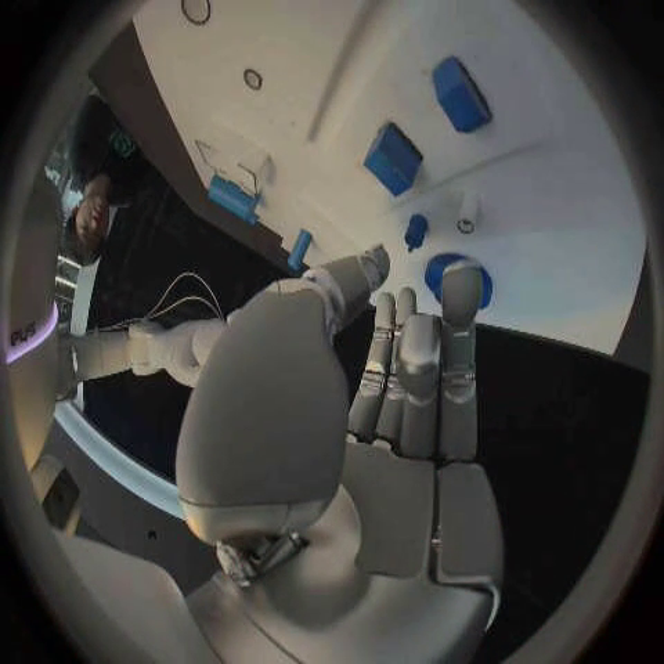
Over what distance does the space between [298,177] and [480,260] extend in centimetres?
15.8

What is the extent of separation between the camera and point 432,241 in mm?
132

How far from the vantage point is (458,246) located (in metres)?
0.12

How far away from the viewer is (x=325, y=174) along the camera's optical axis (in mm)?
123

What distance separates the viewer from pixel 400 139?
0.07m

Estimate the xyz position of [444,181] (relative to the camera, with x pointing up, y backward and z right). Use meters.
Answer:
(0.065, -0.080, 0.059)

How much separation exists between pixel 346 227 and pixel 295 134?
0.306ft

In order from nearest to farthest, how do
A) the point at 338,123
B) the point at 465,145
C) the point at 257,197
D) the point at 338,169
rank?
the point at 465,145 < the point at 338,123 < the point at 338,169 < the point at 257,197

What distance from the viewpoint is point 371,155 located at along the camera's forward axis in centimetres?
7.0

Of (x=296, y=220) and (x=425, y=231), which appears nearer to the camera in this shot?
(x=425, y=231)

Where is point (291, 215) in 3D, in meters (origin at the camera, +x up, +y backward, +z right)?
(0.115, -0.211, -0.055)

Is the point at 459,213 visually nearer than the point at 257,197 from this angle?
Yes

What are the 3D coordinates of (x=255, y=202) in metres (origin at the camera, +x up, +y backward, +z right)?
(0.128, -0.199, -0.099)

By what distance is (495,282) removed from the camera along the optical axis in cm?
12.2

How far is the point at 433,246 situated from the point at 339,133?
0.330 feet

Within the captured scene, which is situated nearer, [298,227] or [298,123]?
[298,123]

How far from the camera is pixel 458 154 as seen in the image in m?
0.06

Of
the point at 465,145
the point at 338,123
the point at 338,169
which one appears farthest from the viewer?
the point at 338,169

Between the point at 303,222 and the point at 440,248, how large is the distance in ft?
0.51

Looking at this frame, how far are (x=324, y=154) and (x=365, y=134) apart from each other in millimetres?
36

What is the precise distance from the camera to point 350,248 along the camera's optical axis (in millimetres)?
215

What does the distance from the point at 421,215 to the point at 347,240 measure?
0.10 metres

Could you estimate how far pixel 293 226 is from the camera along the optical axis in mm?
235
